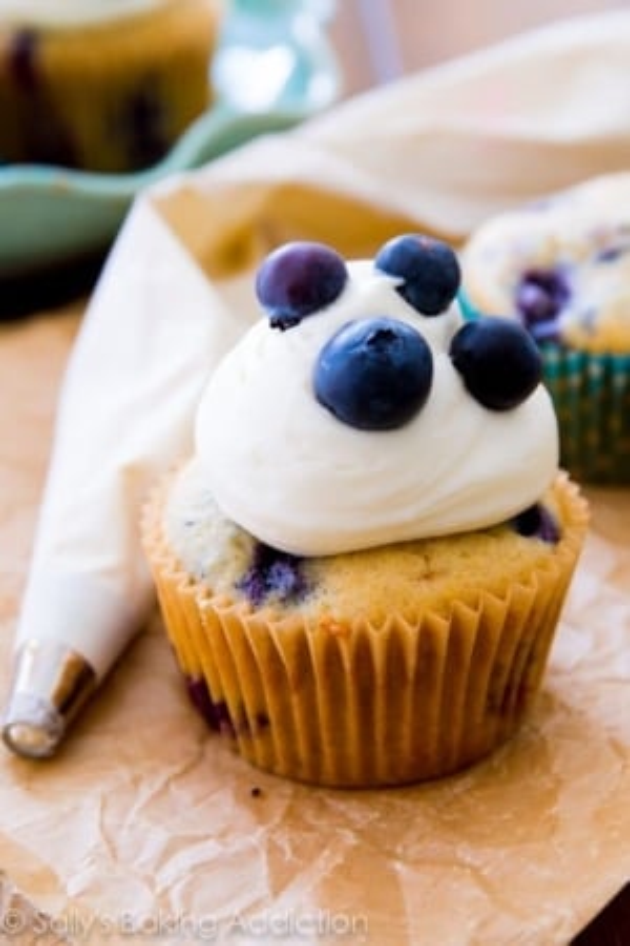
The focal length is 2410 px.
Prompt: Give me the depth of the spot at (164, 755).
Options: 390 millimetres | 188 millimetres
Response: 390 millimetres

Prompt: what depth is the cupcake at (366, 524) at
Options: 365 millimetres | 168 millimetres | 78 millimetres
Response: 365 millimetres

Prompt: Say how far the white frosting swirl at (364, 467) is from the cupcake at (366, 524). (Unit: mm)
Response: 9 millimetres

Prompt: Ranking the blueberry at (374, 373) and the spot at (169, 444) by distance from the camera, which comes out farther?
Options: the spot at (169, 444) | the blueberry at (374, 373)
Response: the spot at (169, 444)

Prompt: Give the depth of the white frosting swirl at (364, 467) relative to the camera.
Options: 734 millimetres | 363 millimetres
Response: 363 millimetres

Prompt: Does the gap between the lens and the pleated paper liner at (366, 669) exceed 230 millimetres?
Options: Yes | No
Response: Yes

